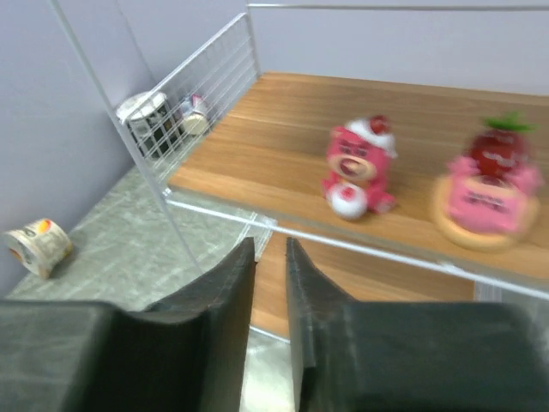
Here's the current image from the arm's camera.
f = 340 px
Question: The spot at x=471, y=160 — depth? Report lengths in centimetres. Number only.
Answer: 19.4

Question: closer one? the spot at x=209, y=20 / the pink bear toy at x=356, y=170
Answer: pink bear toy at x=356, y=170

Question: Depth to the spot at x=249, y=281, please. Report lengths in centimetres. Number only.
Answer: 12.1

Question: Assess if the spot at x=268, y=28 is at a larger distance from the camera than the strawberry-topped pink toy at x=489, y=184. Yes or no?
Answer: yes

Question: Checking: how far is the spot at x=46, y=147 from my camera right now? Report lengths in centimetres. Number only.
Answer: 56.9

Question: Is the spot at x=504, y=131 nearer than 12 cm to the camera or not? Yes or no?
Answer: no

